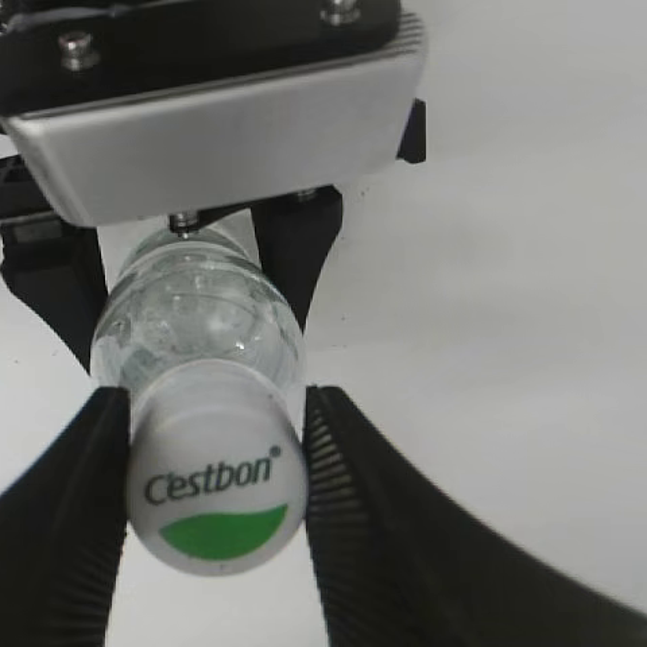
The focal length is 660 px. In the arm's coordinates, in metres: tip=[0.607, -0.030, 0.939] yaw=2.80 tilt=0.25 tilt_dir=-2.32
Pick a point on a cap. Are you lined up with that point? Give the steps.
Cap: pixel (212, 487)
Going straight down, the gripper lands at: (219, 437)
Offset right in the picture: about -0.004 m
Offset up in the picture: about 0.001 m
Picture right, in the arm's axes = (cos(yaw), sin(yaw)) = (cos(2.80), sin(2.80)) = (-0.942, 0.335)
Picture up, in the arm's axes = (-sin(yaw), cos(yaw)) = (-0.335, -0.942)
Move = offset right * picture right + offset up * picture up = -0.004 * (-0.942, 0.335) + 0.001 * (-0.335, -0.942) = (0.003, -0.002) m
Target = tip + move = (0.607, -0.030) + (0.003, -0.002) = (0.610, -0.032) m
Length of the move = sqrt(0.003^2 + (-0.002)^2) = 0.004 m
Lined up (within 0.02 m)? 0.004 < 0.02, so yes
